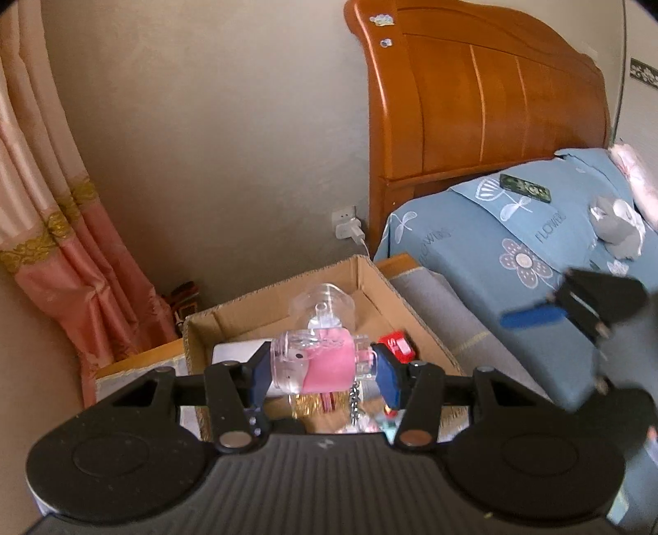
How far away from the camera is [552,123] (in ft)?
2.931

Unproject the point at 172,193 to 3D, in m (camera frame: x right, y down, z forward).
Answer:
(-0.418, -0.228, 0.741)

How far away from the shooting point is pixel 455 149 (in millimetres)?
786

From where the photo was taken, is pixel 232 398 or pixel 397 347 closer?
pixel 232 398

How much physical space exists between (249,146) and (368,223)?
0.477 metres

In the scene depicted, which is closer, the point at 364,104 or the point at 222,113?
the point at 222,113

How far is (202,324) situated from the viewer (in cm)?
36.5

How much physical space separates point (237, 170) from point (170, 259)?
13.48 inches

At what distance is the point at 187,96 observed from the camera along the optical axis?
23.75 inches

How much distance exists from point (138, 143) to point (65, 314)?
1.466 feet

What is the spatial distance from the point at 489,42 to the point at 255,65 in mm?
738

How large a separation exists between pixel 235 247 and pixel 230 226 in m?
0.075

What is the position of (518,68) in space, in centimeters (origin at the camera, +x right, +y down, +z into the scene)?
(68.0, -73.7, 73.1)

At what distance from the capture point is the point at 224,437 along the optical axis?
6.1cm

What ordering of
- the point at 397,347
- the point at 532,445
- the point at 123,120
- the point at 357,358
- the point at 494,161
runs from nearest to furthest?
the point at 532,445 < the point at 357,358 < the point at 397,347 < the point at 123,120 < the point at 494,161

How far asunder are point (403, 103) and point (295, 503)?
0.806m

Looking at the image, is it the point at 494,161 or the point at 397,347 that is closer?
the point at 397,347

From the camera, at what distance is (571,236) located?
59.6 centimetres

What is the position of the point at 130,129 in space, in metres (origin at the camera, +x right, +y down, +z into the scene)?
(-0.483, -0.366, 0.585)

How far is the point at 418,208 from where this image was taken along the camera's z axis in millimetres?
801

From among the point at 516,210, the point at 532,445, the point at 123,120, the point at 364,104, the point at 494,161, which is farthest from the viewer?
the point at 494,161

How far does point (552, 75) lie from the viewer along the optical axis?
31.16 inches

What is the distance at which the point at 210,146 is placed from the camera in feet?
2.335
